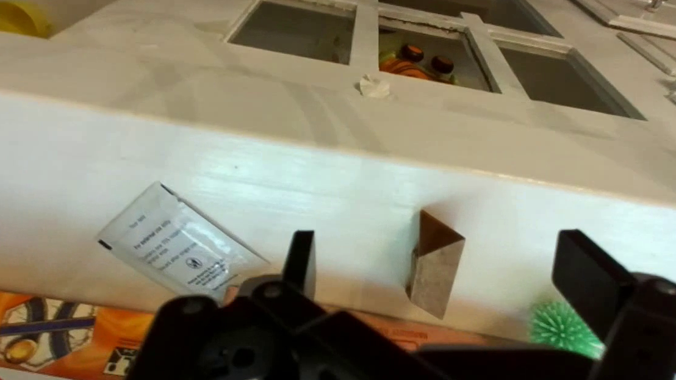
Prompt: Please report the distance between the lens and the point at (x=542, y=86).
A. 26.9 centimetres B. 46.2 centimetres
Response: B. 46.2 centimetres

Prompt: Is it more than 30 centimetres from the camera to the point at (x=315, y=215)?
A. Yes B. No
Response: B. No

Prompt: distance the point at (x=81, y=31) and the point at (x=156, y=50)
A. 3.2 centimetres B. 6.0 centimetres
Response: B. 6.0 centimetres

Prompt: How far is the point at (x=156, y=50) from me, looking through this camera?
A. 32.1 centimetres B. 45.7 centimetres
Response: A. 32.1 centimetres

